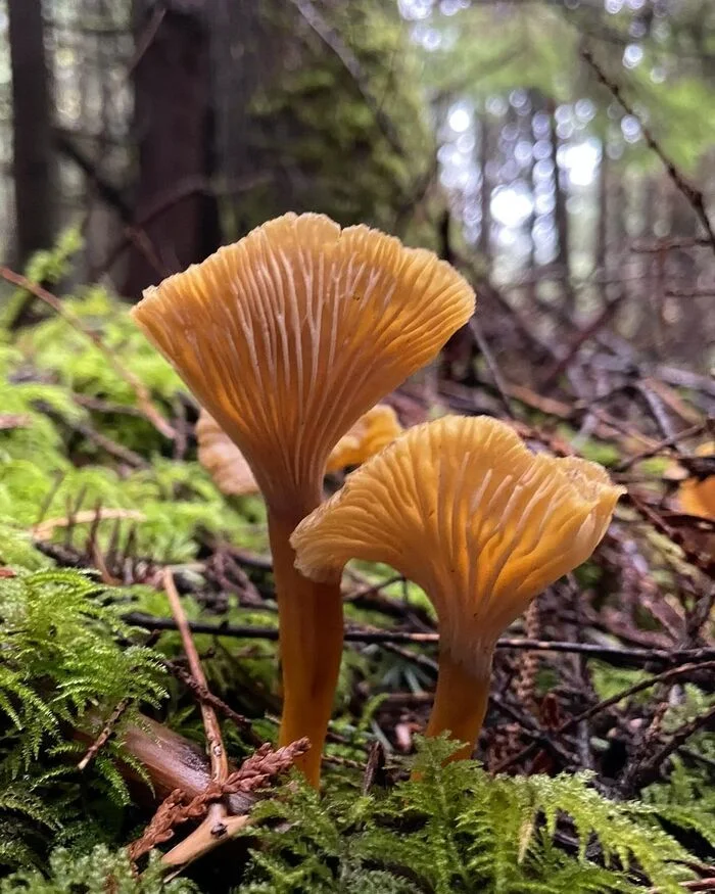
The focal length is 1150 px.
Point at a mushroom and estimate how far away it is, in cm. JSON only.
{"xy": [300, 389], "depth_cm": 16.7}
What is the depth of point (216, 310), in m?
0.16
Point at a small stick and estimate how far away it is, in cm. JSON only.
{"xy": [200, 680], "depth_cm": 17.7}
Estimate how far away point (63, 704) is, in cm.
15.7
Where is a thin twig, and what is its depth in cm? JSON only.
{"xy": [103, 735], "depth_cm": 15.3}
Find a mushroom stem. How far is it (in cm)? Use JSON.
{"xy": [305, 650], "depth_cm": 16.9}
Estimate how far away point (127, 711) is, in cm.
16.0
